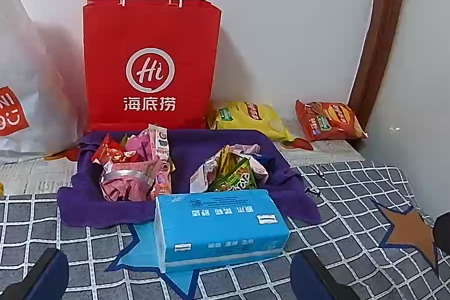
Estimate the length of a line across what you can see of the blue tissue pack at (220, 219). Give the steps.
Real span ≈ 9.3 cm
Edges: (218, 192), (224, 264)
Apparent span = √((224 - 218)² + (264 - 192)²) = 72 px
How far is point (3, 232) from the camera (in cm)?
38.0
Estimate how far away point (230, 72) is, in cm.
66.5
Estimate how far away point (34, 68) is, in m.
0.437
